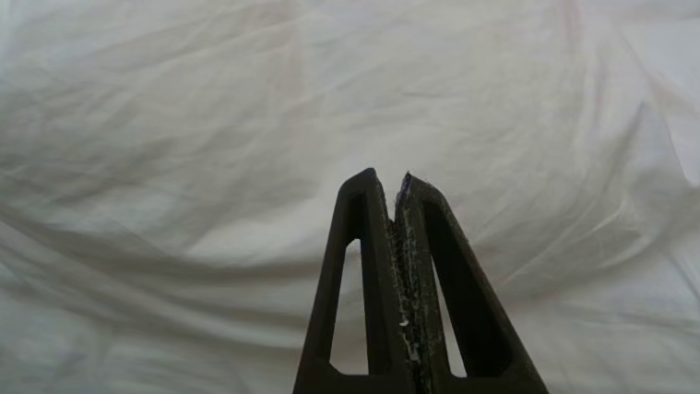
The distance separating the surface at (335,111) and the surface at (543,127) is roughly 4 inches.
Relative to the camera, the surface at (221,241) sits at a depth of 9 inches.
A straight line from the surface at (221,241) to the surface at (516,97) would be 6 inches long.
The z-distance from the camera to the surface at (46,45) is 8 inches.
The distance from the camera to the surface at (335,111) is 10 inches.
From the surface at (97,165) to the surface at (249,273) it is 3 inches.
